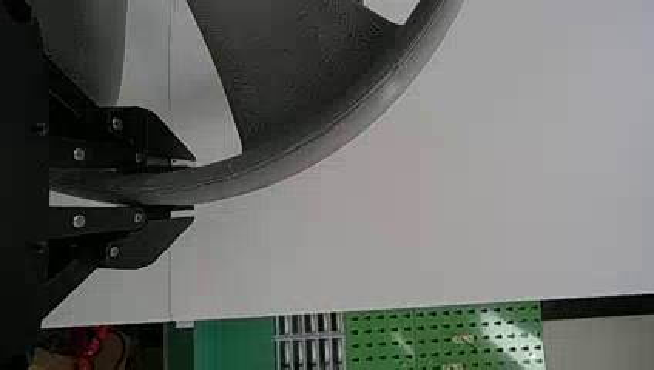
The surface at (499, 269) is 0.0 cm above the table.
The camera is 38.8 cm above the table.
